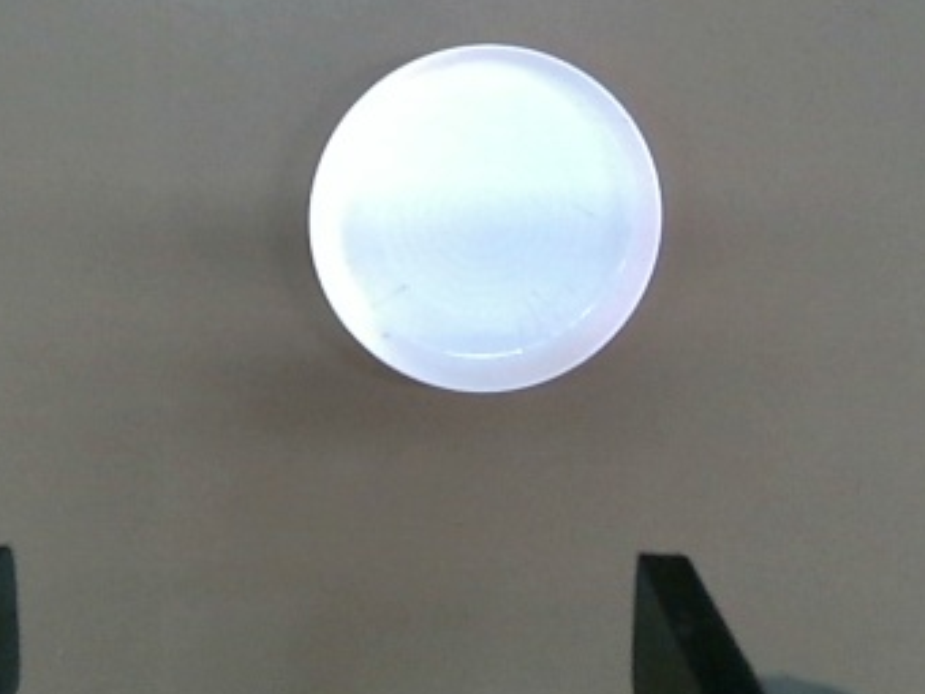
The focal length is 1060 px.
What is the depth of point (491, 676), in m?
0.609
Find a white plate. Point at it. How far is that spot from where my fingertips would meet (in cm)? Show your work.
Where the fingertips would meet: at (334, 579), depth ~ 16.4 cm
White plate: at (485, 224), depth ~ 56.9 cm
Forward = object depth - fingertip depth = 56.9 - 16.4 = 40.5 cm
Right of the fingertips ~ 5.5 cm
Down from the fingertips ~ -4.4 cm
Distance = sqrt(forward**2 + right**2 + down**2) = sqrt(40.5**2 + 5.5**2 + (-4.4)**2) = 41.1 cm
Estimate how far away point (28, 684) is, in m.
0.603
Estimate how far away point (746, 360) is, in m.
0.586
